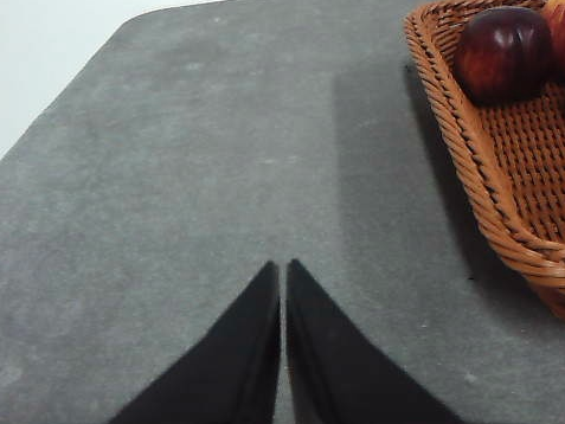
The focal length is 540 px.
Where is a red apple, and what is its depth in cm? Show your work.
Pixel: (502, 55)
Endpoints: (497, 8), (507, 100)
Apparent size = sqrt((507 - 497)^2 + (100 - 8)^2) = 93 px
Physical size ≈ 6.1 cm
Distance from the camera = focal length * physical size / apparent size = 540 * 6.1 / 93 = 35.4 cm
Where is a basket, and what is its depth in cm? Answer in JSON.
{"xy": [533, 165], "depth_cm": 31.3}
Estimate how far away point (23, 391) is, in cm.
25.0
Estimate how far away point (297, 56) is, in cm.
53.6
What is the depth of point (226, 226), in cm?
32.8
